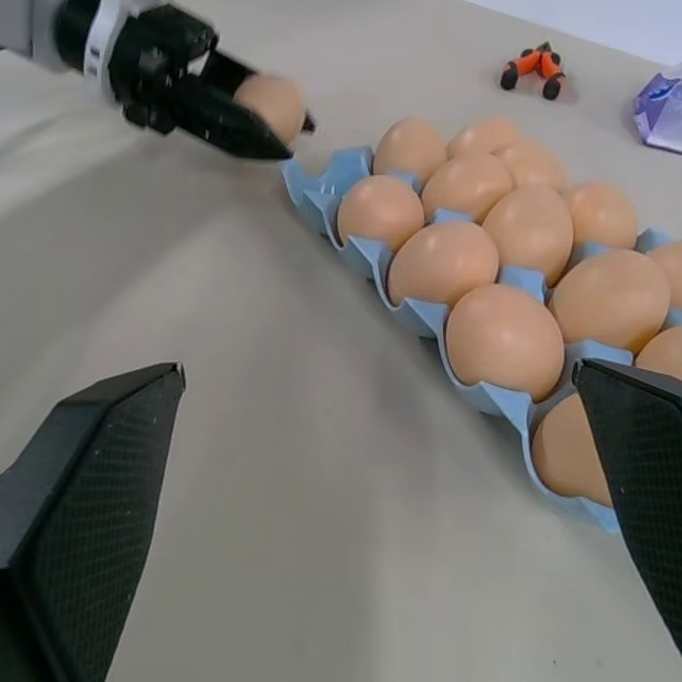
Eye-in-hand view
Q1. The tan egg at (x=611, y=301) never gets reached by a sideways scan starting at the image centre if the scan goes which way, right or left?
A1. left

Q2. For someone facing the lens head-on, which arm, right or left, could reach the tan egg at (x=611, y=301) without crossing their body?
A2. left

